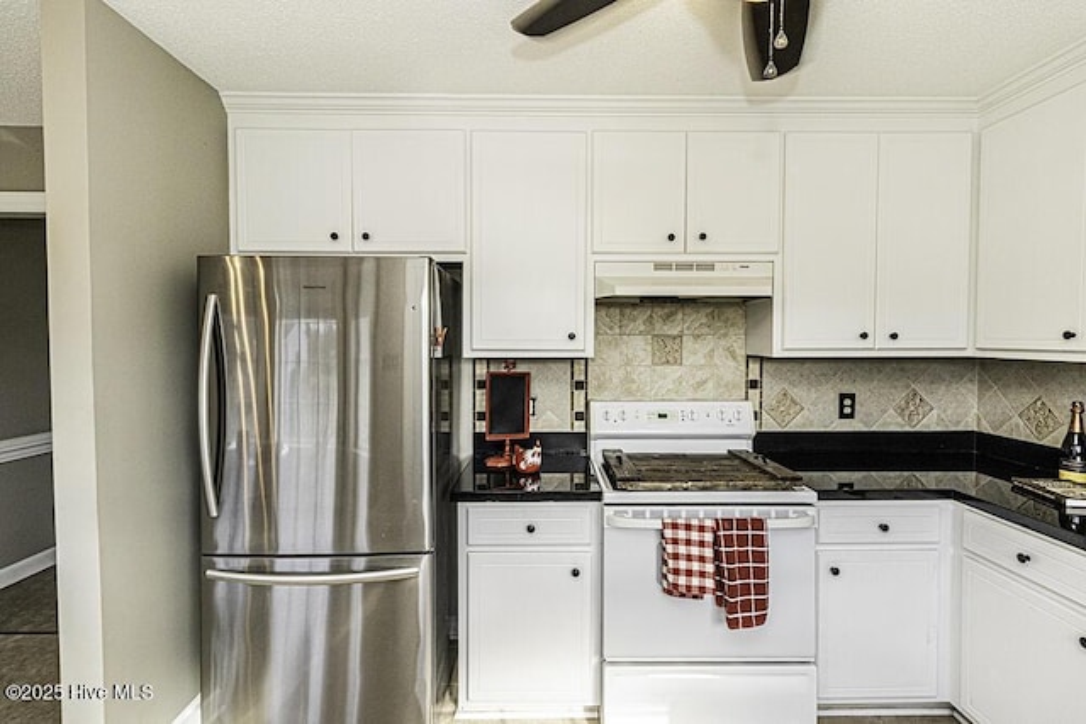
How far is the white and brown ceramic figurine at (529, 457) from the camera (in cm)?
268.4
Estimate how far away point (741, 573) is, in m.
2.26
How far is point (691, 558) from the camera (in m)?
2.27
